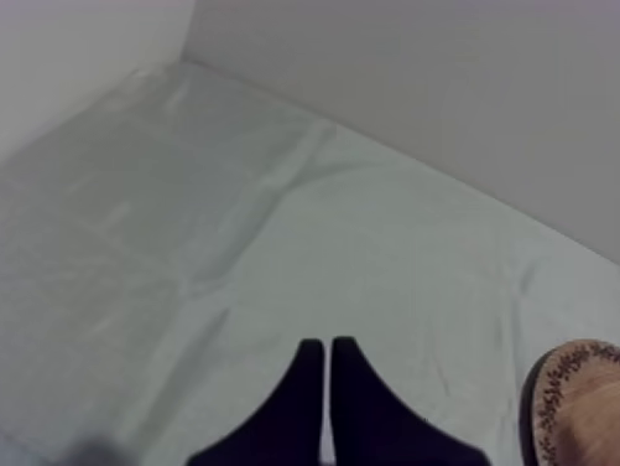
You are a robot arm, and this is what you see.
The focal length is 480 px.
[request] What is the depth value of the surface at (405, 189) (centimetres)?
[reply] Looks like 59.0 cm.
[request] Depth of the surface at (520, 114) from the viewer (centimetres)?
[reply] It's 59.9 cm away.
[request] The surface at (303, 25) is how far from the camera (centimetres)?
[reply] 61.6 cm.
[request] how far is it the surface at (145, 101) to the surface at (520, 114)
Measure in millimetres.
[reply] It comes to 497 mm.
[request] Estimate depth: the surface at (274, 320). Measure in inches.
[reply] Looks like 14.5 in.
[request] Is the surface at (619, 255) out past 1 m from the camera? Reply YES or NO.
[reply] NO
